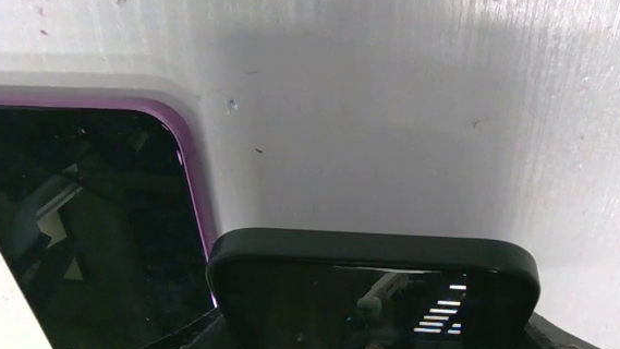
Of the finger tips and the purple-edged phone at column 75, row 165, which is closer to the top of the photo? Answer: The purple-edged phone at column 75, row 165.
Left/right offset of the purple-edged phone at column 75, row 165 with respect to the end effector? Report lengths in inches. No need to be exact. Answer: 3 in left.
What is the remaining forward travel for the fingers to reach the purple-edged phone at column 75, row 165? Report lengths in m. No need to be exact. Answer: Approximately 0.02 m.
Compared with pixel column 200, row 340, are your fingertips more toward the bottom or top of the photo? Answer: Top.
